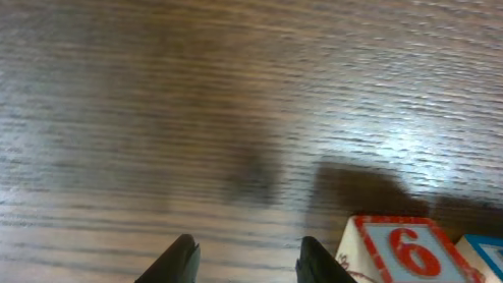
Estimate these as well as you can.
Operator: How far left or right, up or down, and forward or back must the fingertips move to reach the block seen at <398, 256>? I need it in millimetres. Roughly is fine. Reply in plain English.
Robot: Travel 45 millimetres right, 2 millimetres down and 0 millimetres forward.
